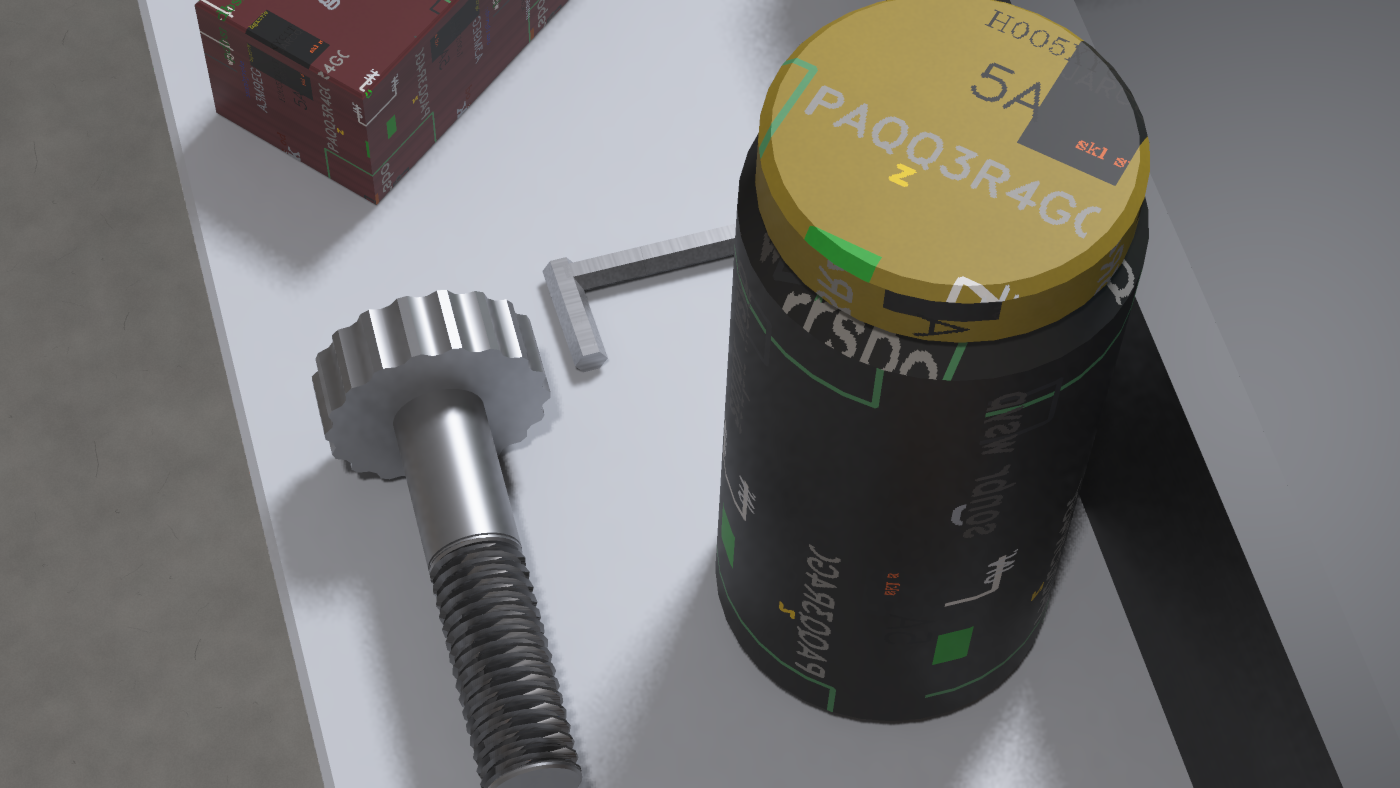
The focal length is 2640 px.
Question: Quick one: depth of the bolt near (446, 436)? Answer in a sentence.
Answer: The bolt near (446, 436) sits about 53.9 centimetres away.

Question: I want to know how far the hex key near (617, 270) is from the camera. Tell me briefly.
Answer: 59.7 centimetres, roughly.

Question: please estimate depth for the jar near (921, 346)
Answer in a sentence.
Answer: The depth is 43.0 centimetres.

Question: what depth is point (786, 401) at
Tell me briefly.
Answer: 45.8 centimetres or so.

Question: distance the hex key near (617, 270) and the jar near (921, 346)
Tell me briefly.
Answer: 17.6 centimetres

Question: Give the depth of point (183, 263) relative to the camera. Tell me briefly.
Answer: 140.5 centimetres, roughly.

